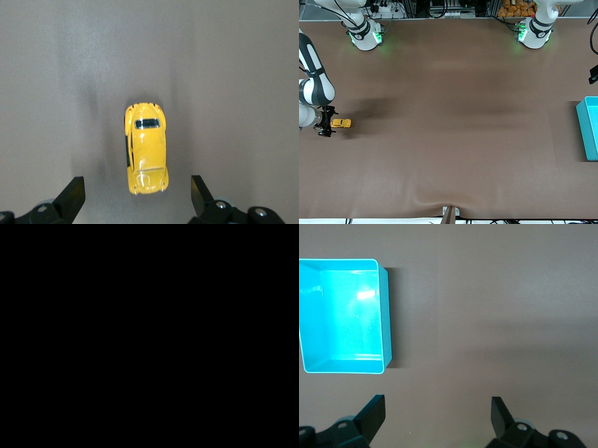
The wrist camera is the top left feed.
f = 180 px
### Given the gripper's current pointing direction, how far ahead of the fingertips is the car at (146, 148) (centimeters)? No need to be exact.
3 cm

